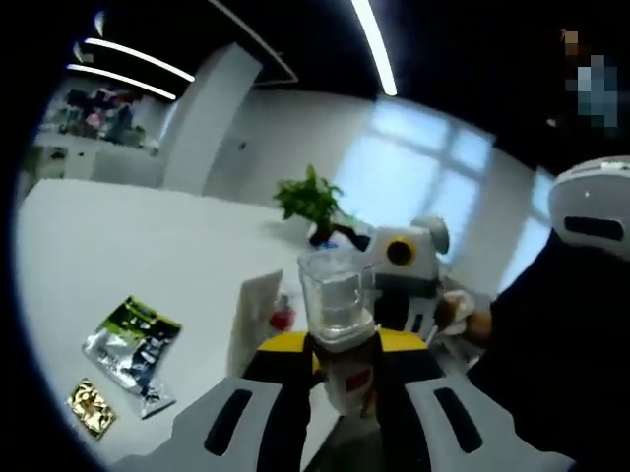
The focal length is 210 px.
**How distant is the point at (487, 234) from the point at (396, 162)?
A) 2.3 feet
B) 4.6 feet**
B

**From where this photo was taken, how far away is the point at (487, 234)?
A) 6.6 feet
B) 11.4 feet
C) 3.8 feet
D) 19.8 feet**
A

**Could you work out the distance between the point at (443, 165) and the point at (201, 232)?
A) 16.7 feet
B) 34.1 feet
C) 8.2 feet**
C

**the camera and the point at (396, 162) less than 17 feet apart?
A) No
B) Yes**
B

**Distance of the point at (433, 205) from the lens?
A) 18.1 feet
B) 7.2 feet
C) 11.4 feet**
B

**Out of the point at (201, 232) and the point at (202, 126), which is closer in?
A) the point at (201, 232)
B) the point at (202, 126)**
A

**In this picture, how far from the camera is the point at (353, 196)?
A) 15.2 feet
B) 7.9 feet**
B

